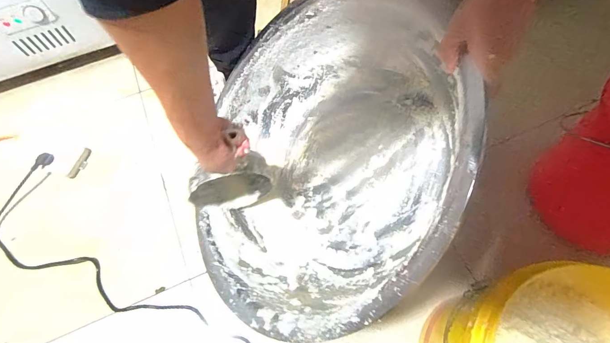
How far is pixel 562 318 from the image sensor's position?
47.0 centimetres

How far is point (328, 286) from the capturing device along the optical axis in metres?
0.646

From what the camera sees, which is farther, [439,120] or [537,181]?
[537,181]

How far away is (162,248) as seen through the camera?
32.52 inches

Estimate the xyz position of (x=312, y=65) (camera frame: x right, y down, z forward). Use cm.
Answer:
(1.8, -26.7, 81.2)

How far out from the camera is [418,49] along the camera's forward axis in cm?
60.3

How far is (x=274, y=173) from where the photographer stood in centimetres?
86.3

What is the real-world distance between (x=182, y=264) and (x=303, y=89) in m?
0.532

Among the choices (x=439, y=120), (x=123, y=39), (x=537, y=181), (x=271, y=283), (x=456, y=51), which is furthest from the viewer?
(x=537, y=181)

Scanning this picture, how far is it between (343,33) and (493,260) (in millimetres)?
638

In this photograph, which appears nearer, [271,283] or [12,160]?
[271,283]

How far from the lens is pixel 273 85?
0.848 m

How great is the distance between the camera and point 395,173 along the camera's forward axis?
638mm

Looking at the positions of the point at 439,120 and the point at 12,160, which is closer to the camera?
the point at 439,120

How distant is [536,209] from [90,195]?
45.21 inches

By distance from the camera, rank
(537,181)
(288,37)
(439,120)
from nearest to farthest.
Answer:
(439,120) → (288,37) → (537,181)

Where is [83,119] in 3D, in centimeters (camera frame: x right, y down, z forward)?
(-64.8, -15.3, 94.8)

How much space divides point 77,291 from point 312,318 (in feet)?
1.974

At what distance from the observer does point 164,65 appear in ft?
1.102

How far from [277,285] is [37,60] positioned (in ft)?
3.189

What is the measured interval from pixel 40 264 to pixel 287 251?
0.596 metres

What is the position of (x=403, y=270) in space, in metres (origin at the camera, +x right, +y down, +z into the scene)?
(0.119, 0.119, 0.405)

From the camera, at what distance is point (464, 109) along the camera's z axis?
0.405 metres
